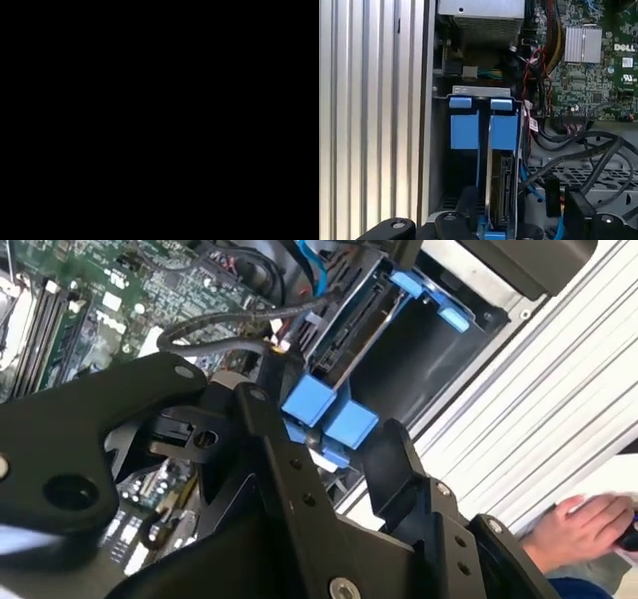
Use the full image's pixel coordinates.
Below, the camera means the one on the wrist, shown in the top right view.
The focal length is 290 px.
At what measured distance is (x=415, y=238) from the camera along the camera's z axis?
0.11m

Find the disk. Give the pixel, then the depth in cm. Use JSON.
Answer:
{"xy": [500, 193], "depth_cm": 23.3}

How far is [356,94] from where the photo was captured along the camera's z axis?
38.0 cm

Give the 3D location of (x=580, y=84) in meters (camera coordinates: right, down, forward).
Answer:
(0.125, -0.043, 0.348)

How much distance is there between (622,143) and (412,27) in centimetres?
30.6

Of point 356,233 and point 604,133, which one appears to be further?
point 356,233

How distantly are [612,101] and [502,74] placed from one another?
0.15 meters

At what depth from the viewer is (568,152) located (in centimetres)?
36.0

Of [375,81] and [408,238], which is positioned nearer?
[408,238]

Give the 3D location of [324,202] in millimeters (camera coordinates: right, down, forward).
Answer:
(-200, 107, 393)

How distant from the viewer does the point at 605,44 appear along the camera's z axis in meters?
0.34

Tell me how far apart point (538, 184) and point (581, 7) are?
0.712 feet

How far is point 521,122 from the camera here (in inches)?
9.21

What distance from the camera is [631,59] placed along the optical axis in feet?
1.12

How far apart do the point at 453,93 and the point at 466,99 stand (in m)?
0.01

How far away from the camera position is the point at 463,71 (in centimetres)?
26.6

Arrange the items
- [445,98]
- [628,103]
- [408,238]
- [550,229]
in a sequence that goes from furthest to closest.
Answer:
[628,103]
[550,229]
[445,98]
[408,238]

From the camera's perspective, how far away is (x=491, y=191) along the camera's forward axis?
23.3 cm
